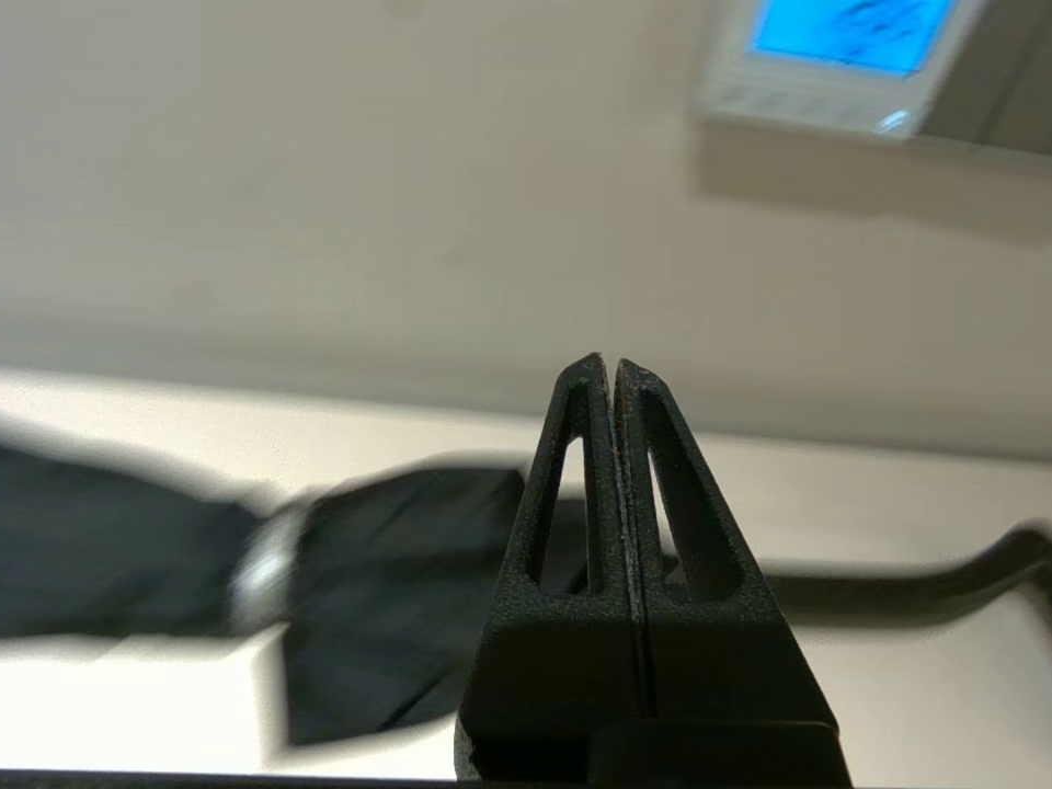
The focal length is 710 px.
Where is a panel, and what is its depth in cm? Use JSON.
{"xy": [725, 67], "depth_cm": 27.0}
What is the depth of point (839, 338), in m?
0.39
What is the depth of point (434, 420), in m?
0.38
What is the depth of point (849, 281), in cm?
36.5
